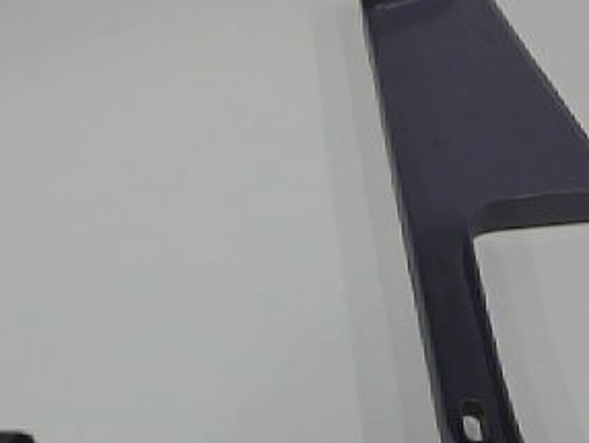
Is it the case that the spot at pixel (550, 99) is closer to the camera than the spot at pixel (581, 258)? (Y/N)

N

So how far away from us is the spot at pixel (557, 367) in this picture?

42.2 cm

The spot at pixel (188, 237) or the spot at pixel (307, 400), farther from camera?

the spot at pixel (188, 237)

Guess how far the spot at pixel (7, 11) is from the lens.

62.4 cm

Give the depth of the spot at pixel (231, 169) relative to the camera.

51.8 cm

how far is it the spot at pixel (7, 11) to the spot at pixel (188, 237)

22.8 cm

